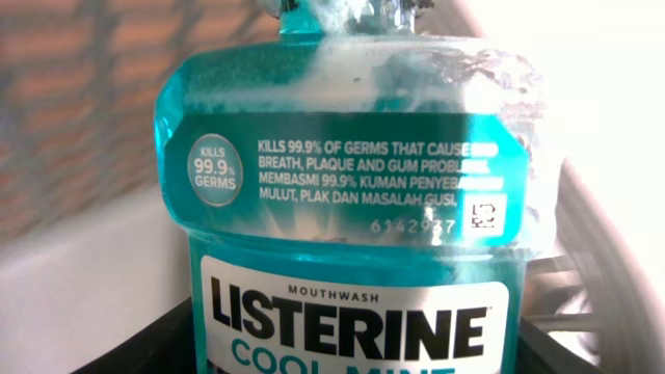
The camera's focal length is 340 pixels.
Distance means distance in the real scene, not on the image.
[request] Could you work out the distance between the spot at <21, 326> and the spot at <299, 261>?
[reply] 29.9 cm.
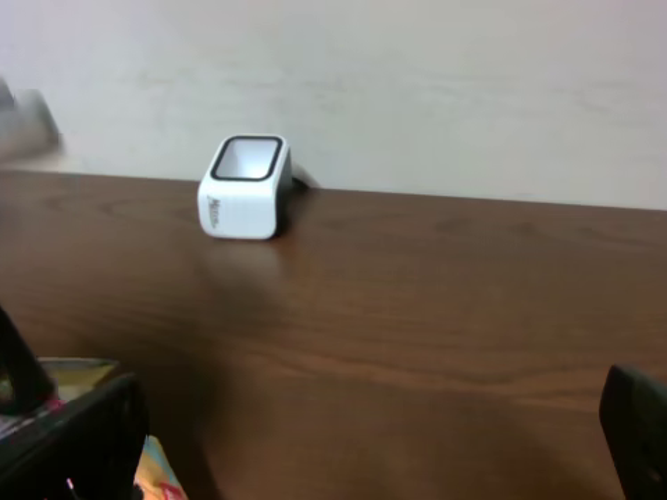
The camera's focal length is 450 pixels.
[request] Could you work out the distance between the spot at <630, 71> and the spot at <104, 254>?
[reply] 59.3 cm.
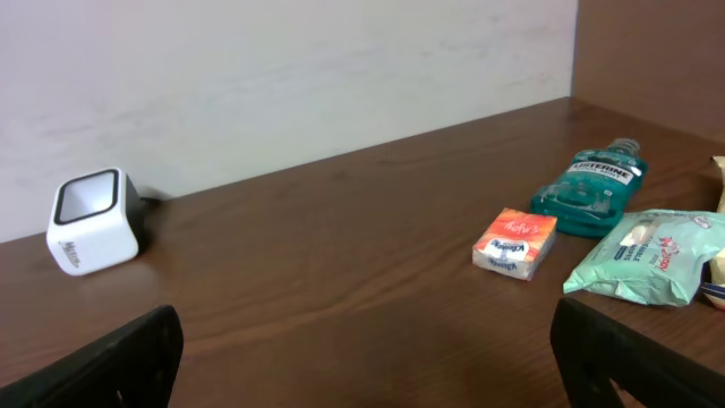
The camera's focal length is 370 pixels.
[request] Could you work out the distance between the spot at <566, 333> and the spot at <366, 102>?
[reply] 53.5 cm.
